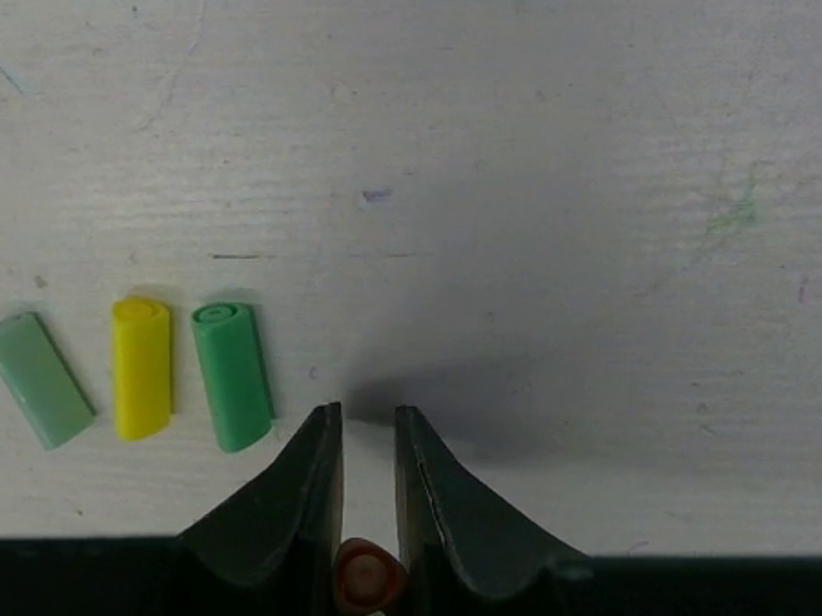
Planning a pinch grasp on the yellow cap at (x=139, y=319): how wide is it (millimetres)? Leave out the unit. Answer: 12
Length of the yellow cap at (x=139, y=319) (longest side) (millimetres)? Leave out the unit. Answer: 32
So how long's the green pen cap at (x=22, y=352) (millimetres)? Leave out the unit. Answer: 31
